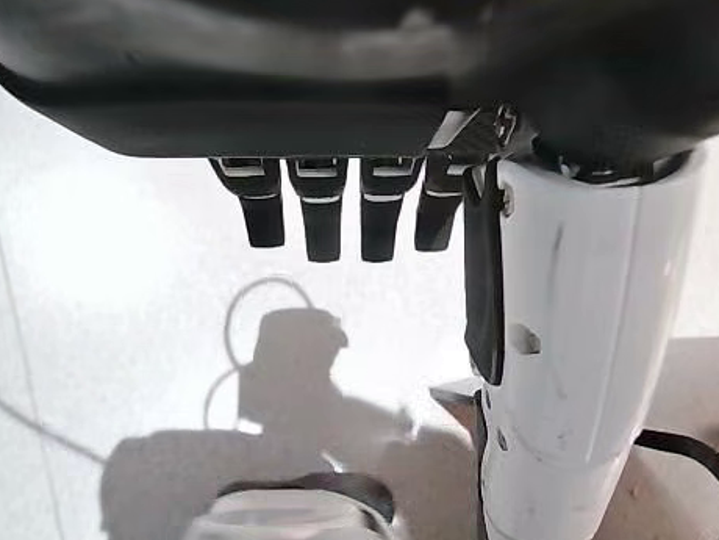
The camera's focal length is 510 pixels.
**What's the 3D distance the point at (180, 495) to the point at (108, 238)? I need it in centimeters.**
~27.2 centimeters

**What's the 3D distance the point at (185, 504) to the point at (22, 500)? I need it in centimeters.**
~14.6 centimeters

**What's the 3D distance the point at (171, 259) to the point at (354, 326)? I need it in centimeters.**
~20.8 centimeters

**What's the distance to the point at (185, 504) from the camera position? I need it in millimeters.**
Close to 470 millimeters.

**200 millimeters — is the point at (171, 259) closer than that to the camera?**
Nope

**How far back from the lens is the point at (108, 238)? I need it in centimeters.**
It's about 53.8 centimeters away.

